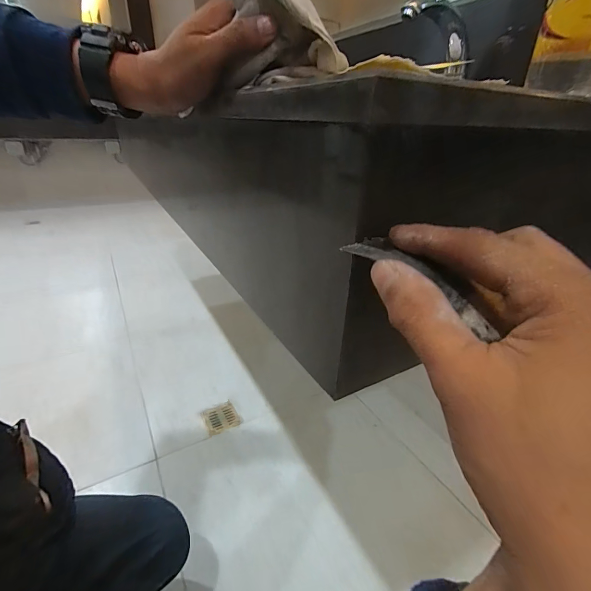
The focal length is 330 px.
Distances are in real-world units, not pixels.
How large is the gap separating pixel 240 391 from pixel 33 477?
74.4 cm

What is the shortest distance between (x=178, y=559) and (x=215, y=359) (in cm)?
74.1

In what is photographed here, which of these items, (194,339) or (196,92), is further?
(194,339)

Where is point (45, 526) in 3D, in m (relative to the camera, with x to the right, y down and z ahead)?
(-0.233, 0.215, 0.309)

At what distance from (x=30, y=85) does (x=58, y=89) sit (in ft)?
0.079

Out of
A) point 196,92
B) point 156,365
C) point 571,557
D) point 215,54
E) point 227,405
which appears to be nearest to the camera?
point 571,557

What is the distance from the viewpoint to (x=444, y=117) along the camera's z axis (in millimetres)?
171

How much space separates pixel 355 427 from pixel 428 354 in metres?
0.935

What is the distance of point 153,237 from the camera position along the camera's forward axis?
2.373 m

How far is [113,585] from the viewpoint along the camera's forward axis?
0.436 m

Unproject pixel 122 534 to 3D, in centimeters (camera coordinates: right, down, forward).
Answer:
(-25.0, 34.5, 48.0)

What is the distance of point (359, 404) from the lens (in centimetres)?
103.3

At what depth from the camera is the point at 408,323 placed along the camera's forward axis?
5.23 inches

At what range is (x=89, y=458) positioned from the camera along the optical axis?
853mm

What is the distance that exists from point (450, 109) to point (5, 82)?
0.382m

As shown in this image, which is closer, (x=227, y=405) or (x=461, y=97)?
(x=461, y=97)

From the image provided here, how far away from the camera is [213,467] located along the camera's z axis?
2.738ft

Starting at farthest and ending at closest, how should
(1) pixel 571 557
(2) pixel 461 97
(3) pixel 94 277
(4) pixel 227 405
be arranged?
(3) pixel 94 277 → (4) pixel 227 405 → (2) pixel 461 97 → (1) pixel 571 557

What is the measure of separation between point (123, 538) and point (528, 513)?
0.566 metres

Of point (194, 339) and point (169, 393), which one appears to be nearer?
point (169, 393)

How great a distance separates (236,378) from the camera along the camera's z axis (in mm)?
1130

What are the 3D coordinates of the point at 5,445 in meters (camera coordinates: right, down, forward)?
(-0.316, 0.163, 0.360)

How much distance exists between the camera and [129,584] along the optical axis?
0.450 metres
